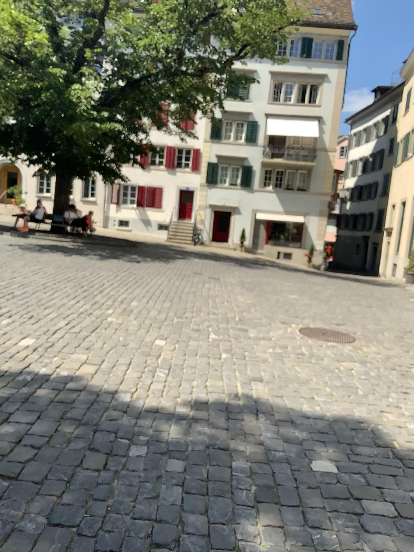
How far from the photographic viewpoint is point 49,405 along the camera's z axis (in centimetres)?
338

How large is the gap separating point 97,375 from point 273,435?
164cm

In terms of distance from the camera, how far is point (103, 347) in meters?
4.79

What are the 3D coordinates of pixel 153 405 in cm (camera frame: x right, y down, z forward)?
(-42, 101, 360)

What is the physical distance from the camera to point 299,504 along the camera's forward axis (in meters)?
2.56

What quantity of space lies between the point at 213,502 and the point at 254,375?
2.05 metres

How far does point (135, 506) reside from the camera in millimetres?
2375

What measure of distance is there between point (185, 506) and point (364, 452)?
1.43 metres

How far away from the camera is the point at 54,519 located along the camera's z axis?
2.21 meters

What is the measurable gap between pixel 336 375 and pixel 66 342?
9.06 feet

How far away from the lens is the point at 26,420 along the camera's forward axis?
3117 mm

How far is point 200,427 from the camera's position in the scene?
10.9 ft

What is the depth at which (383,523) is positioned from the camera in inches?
96.7

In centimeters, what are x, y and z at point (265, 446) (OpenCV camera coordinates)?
(39, 116, 315)

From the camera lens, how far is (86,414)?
3.31 meters

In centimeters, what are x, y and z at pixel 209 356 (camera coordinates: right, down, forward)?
(1, 86, 490)
